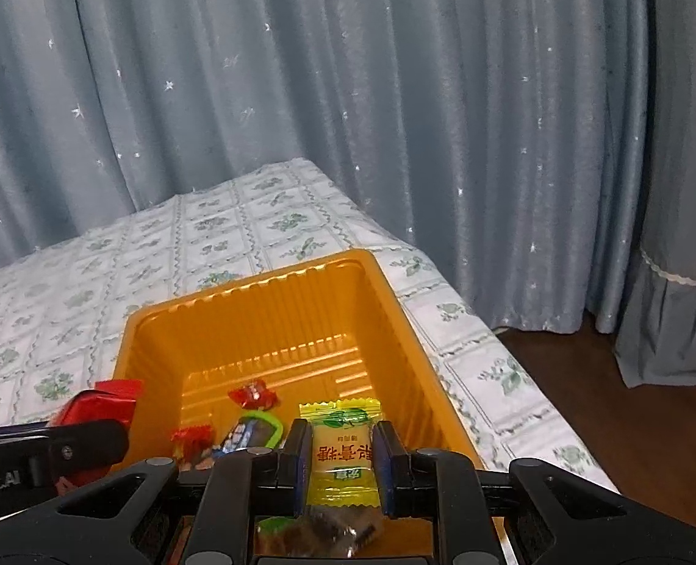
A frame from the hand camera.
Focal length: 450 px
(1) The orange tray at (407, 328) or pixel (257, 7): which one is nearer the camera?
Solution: The orange tray at (407, 328), it seems.
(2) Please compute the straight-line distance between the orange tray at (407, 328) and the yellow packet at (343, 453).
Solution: Close to 16.4 cm.
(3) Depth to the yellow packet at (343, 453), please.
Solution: Around 13.1 cm.
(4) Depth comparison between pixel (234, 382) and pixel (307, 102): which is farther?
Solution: That would be pixel (307, 102).
